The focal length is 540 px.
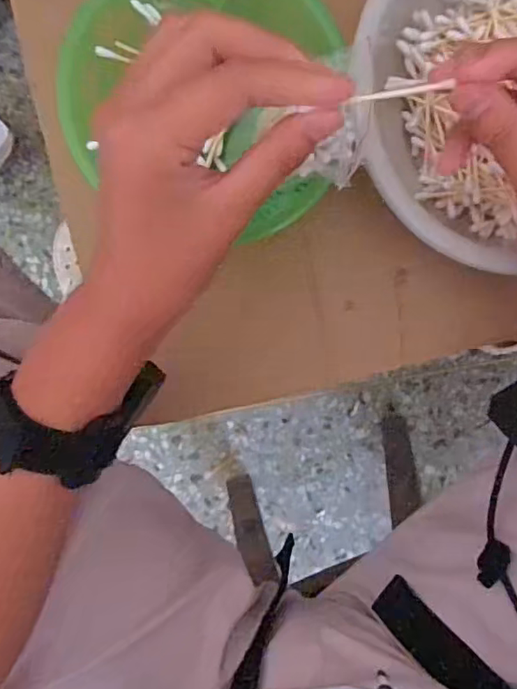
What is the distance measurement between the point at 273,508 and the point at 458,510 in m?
0.417

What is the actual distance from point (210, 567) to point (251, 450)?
404mm

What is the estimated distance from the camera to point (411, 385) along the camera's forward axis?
788mm

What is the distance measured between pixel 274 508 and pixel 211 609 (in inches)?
16.38

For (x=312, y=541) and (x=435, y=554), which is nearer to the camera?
(x=435, y=554)

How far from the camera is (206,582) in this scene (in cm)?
40.4

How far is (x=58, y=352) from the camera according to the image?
253mm

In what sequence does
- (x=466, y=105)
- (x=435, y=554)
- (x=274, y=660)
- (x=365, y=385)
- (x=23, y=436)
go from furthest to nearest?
1. (x=365, y=385)
2. (x=435, y=554)
3. (x=274, y=660)
4. (x=23, y=436)
5. (x=466, y=105)

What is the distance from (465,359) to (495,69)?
2.094 ft

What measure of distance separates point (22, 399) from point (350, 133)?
20.4 centimetres

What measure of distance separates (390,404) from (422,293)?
0.470 m

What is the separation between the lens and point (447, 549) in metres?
0.410

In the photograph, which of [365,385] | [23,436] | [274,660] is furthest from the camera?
[365,385]

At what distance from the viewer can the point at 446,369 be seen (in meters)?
0.782

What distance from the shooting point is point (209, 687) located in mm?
382

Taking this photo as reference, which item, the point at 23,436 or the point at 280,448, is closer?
the point at 23,436

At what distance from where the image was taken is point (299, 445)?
802 mm

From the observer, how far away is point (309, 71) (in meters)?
0.192

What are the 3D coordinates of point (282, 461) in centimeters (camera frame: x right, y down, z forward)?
(4.3, 17.2, 80.4)

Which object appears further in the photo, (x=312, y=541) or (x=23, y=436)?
(x=312, y=541)

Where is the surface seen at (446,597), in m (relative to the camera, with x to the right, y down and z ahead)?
(0.142, 0.188, 0.389)

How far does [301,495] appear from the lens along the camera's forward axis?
2.641 ft

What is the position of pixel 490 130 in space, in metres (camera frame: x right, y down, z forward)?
(0.094, -0.086, 0.202)
